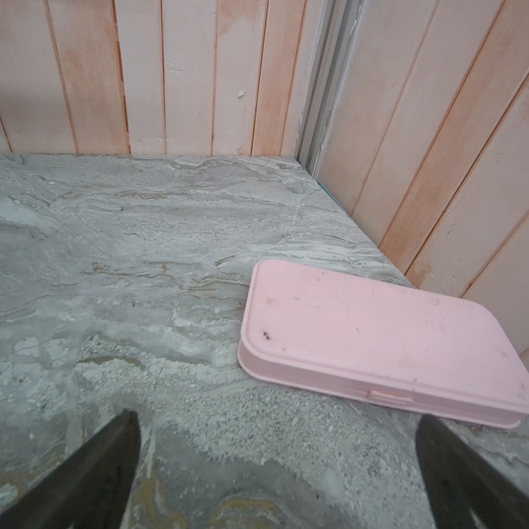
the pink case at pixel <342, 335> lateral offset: right: 4 centimeters
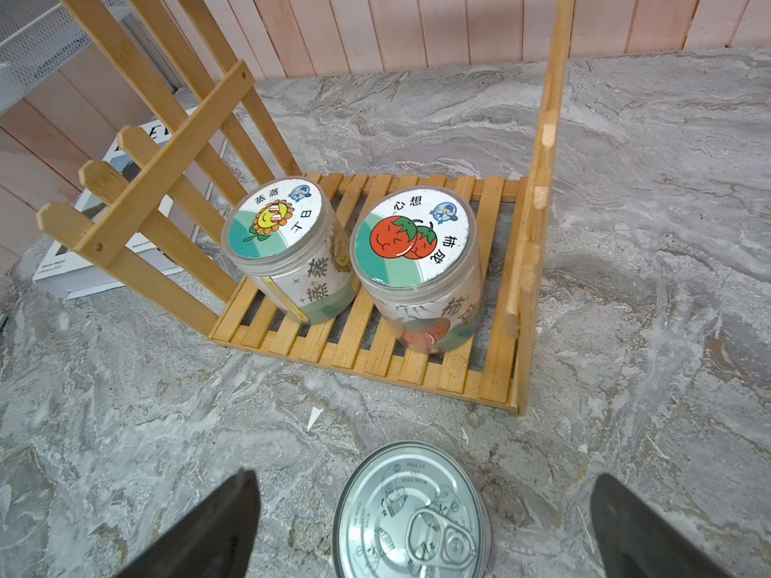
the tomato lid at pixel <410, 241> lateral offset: left: 1 centimeter
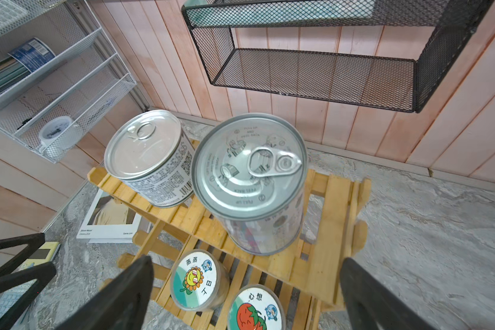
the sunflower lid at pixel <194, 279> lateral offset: left: 9 centimeters
